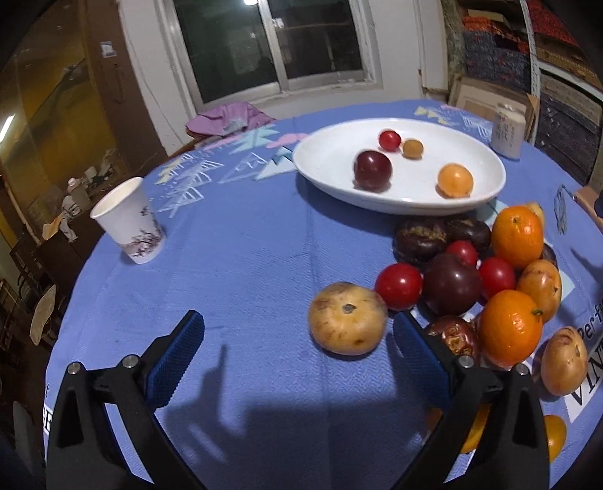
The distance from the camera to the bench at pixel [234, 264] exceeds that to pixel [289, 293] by 3.2 cm.
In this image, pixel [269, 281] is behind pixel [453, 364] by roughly 11.4 cm.
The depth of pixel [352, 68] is 110.2 cm.
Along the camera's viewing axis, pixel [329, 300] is 12.1 cm out.
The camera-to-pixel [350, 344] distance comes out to 10.8 cm.
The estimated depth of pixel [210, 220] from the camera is 25.6 cm.
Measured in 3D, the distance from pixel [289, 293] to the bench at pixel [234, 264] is 6.2 cm.
